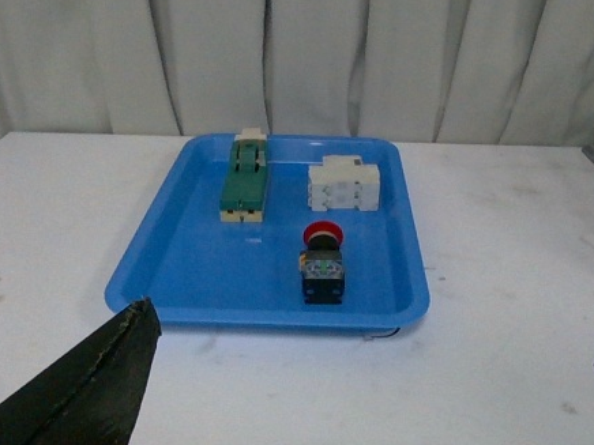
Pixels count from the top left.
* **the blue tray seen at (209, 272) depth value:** 503 millimeters
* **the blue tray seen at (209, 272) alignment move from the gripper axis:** 110 millimeters left and 247 millimeters down
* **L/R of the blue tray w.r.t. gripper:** left
